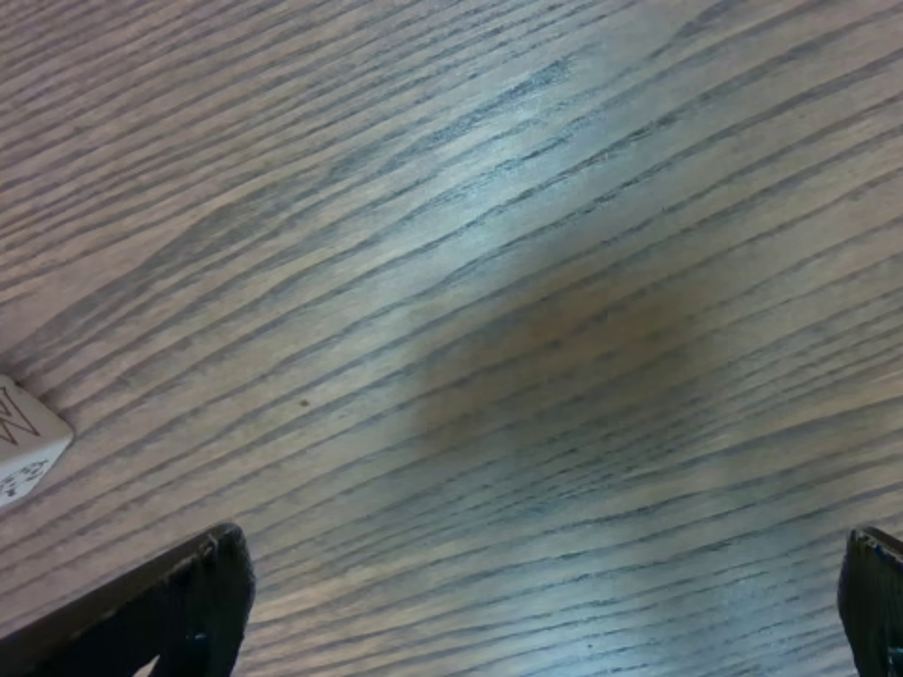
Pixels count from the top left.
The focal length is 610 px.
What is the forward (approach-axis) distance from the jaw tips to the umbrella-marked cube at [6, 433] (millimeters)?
77

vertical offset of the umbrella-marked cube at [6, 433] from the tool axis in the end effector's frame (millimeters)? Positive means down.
29

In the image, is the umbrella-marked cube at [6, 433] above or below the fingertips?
Above.

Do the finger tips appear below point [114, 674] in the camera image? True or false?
False.

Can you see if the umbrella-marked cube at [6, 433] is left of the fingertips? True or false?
True.

